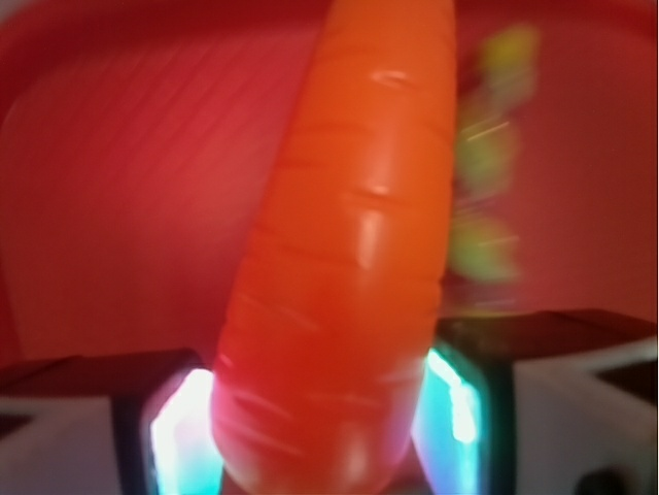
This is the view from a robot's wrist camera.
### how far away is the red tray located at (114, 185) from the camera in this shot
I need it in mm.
117mm

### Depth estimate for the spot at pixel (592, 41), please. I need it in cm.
12.5cm

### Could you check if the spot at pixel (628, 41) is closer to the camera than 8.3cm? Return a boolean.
false

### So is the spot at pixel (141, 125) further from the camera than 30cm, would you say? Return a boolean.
false

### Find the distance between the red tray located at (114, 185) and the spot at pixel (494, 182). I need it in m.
0.140m

